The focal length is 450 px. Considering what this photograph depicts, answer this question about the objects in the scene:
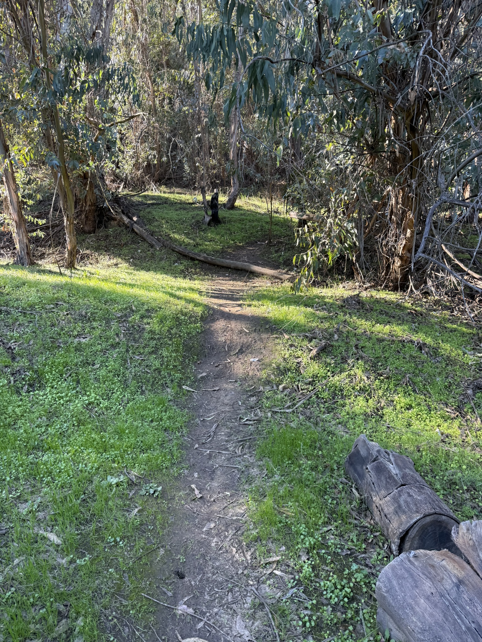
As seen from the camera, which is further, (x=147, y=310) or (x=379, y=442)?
(x=147, y=310)

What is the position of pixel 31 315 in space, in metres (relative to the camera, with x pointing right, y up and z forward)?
(-2.69, 0.07, 5.74)

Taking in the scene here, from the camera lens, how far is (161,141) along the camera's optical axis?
1636 cm

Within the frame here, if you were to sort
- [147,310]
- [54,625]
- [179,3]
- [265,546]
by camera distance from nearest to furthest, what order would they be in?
[54,625] → [265,546] → [147,310] → [179,3]

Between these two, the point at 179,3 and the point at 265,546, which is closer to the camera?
the point at 265,546

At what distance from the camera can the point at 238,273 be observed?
35.7 ft

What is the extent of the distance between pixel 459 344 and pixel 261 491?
395 cm

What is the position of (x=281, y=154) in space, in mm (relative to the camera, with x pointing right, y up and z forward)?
(468, 1950, 5223)

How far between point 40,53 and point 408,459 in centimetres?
856

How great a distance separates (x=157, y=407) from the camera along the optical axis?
15.6 ft

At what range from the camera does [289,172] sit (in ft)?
31.8

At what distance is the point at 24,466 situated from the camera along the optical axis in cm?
373

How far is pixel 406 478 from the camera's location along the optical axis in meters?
3.42

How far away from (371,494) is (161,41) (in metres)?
16.9

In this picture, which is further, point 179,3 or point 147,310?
point 179,3

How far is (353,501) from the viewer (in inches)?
146

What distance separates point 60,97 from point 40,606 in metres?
7.24

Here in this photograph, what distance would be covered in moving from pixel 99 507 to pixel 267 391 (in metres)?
2.41

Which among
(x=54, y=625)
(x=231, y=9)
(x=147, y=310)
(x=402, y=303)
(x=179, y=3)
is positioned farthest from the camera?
(x=179, y=3)

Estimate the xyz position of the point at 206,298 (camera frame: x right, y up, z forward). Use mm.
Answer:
(-625, 410, 8055)

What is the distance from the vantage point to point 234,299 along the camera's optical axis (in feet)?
26.8

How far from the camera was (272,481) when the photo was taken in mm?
3930

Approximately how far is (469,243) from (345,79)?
5.73 metres
